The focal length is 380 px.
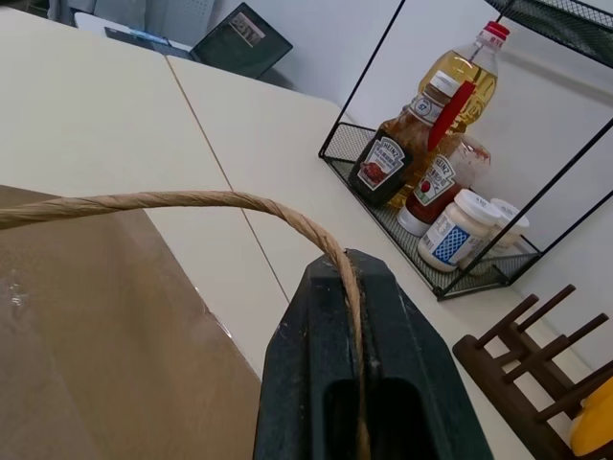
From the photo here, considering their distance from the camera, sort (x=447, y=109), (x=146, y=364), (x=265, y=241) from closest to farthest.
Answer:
(x=146, y=364), (x=265, y=241), (x=447, y=109)

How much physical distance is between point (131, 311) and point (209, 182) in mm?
197

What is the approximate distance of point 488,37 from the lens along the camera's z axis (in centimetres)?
45.4

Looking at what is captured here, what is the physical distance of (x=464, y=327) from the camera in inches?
16.40

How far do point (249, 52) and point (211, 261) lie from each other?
0.85 metres

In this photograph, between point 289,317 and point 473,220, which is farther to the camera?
point 473,220

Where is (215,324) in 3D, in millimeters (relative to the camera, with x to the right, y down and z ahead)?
(-60, 67, 268)

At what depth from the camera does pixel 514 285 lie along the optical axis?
543 mm

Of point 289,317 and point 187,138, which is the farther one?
point 187,138

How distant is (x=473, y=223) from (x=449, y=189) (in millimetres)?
64

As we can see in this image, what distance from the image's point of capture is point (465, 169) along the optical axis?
1.542ft

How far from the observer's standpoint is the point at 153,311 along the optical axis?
0.25 m

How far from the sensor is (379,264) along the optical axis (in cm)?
7.9

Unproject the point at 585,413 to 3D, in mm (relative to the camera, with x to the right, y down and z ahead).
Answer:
(221, 142, 290)

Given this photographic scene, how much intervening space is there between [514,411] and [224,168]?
14.93 inches

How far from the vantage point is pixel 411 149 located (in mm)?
490

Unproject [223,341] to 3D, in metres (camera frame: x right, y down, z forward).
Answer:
(-0.053, 0.076, 0.258)

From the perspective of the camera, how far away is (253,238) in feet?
1.20

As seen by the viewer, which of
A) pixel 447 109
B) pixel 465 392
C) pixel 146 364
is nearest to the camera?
pixel 465 392

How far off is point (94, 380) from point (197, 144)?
0.33 metres

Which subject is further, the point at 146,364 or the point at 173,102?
the point at 173,102

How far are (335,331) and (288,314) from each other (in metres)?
0.01

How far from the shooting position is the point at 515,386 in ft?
1.13
